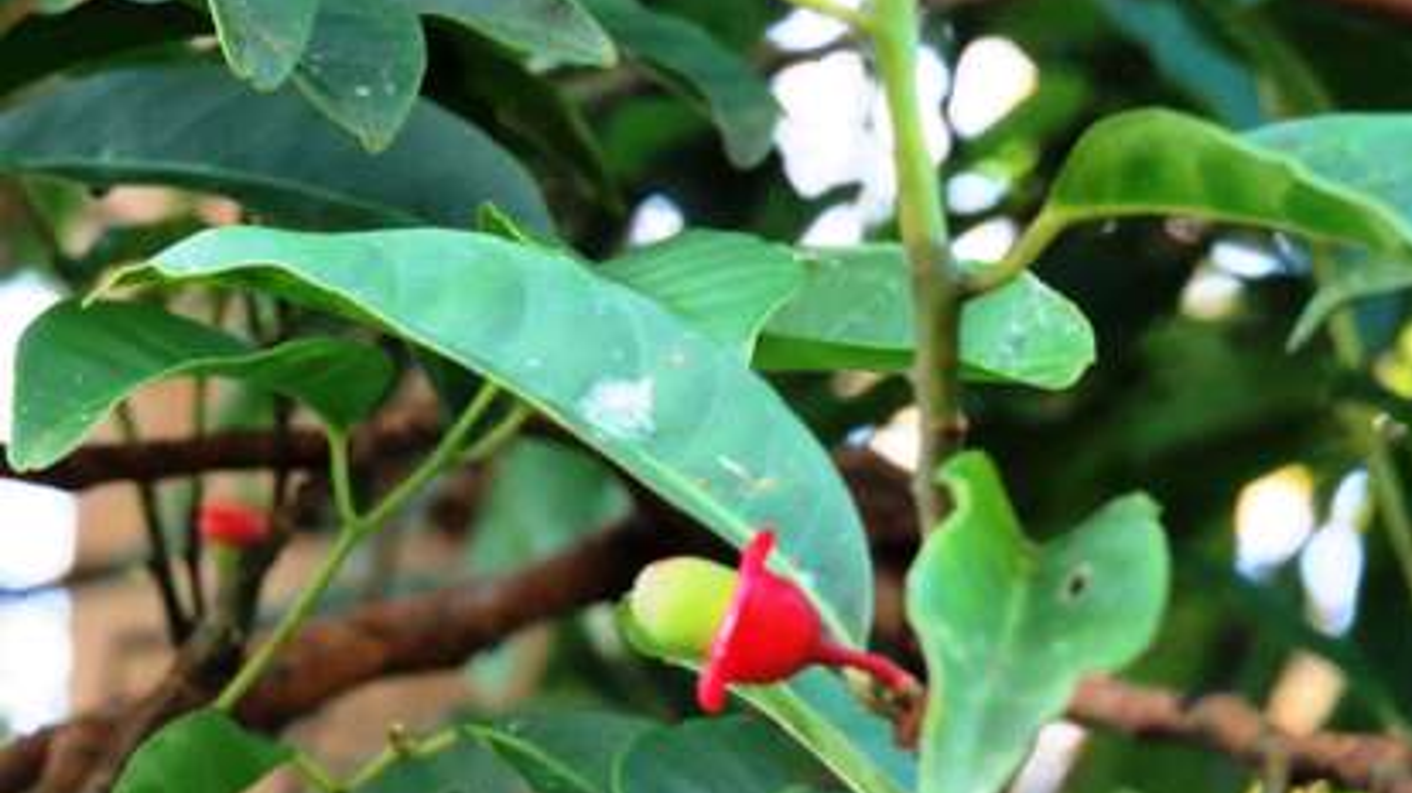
**Question:** Next, the distance between the surface at (323, 76) and the green fruit at (678, 606). Answer in mm.
**Answer:** around 126 millimetres

**Question:** Looking at this photo, what's the depth of the green foliage at (576, 374) (mm)?
**Answer:** around 496 millimetres

**Question:** Please tell me the depth of the leaf stem at (353, 545) as seen from the camera. Answer in mm.
**Answer:** around 603 millimetres

